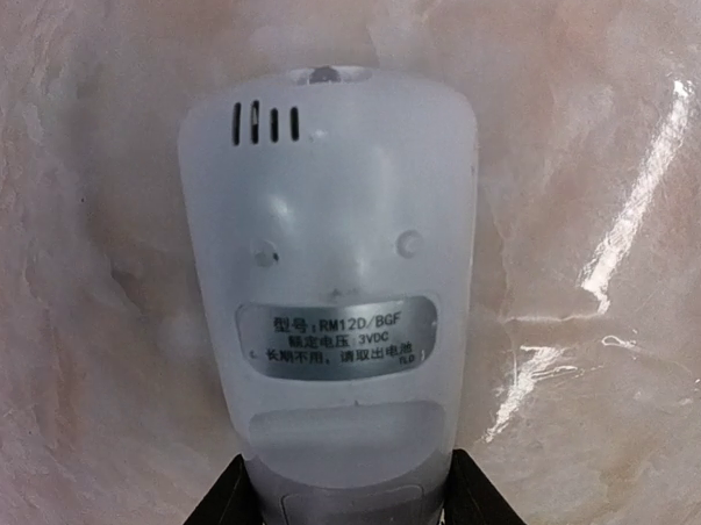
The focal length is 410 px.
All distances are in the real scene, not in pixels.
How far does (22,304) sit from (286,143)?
0.415 feet

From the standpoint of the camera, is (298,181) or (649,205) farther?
(649,205)

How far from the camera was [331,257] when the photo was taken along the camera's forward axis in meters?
0.054

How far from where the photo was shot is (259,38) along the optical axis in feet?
0.257

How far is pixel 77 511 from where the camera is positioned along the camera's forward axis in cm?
14.7

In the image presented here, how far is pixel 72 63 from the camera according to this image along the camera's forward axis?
85 millimetres

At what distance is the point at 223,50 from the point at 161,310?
0.067 meters

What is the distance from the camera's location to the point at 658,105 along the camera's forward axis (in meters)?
0.069

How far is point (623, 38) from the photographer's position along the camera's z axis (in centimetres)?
6.6

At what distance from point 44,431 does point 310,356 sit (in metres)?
0.155

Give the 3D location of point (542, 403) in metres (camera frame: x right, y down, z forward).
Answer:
(0.049, 0.035, 0.092)

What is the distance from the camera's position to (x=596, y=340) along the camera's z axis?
85 mm

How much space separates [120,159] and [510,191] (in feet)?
0.305

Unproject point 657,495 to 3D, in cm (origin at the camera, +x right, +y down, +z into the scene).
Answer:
(10.4, 7.8, 9.5)

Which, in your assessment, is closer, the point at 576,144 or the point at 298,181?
the point at 298,181

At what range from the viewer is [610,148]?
7.4 centimetres

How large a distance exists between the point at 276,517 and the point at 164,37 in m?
0.112

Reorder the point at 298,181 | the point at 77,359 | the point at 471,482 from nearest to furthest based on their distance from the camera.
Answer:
the point at 298,181, the point at 471,482, the point at 77,359

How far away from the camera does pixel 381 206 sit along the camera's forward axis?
54 millimetres

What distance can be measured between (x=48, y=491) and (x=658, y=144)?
278 mm

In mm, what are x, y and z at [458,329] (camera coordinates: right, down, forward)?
(19, 11, 69)

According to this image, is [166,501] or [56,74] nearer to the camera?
[56,74]

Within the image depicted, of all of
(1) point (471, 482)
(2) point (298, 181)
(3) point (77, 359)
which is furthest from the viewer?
(3) point (77, 359)
